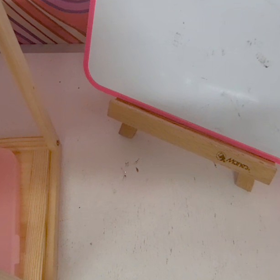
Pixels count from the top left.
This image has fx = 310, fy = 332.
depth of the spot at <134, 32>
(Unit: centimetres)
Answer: 32.3 centimetres
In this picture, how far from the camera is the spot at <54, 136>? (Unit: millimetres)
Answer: 367 millimetres
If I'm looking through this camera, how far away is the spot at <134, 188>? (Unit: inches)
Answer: 14.3 inches
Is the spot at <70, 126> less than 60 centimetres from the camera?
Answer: yep
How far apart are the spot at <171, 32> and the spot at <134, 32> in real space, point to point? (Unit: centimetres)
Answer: 4.0 centimetres
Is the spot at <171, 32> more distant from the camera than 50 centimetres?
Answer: nope
